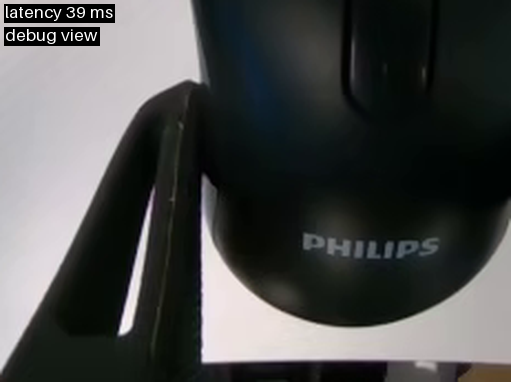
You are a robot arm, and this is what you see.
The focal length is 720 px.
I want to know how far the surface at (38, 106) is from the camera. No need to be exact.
27 cm.

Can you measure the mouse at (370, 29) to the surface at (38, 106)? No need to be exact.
20 cm.

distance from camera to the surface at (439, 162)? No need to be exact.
10 cm.

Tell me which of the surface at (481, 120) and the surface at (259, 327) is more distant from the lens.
The surface at (259, 327).

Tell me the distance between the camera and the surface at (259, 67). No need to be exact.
10 cm.

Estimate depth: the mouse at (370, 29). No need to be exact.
9 cm.

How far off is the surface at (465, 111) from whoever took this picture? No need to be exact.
10 cm.

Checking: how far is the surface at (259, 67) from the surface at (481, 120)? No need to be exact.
3 cm.

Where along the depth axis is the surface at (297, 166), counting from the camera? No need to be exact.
10 cm.

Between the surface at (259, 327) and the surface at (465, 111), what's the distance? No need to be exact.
24 cm.

